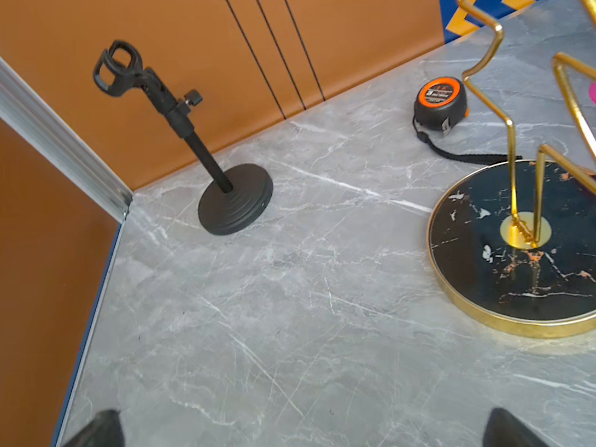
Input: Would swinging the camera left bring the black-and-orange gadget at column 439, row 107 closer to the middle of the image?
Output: no
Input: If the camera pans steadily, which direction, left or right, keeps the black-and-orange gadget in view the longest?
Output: right
